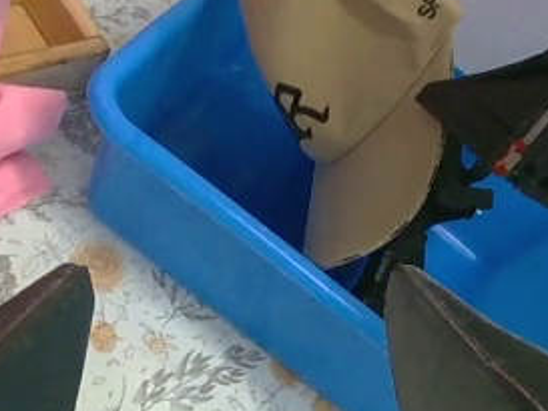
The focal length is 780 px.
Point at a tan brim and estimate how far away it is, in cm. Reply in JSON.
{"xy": [368, 195], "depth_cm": 47.7}
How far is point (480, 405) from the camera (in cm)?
9.3
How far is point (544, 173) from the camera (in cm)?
37.4
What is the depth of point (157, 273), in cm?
57.5
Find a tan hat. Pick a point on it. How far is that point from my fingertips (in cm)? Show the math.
Where the fingertips would meet: pixel (235, 284), depth ≈ 14.9 cm
Tan hat: pixel (352, 21), depth ≈ 48.0 cm
Ahead = object depth − fingertip depth = 48.0 − 14.9 = 33.1 cm
Right of the fingertips ≈ 6.3 cm
Down from the fingertips ≈ -12.1 cm
Distance = √(ahead² + right² + down²) = √(33.1² + 6.3² + (-12.1)²) = 35.8 cm
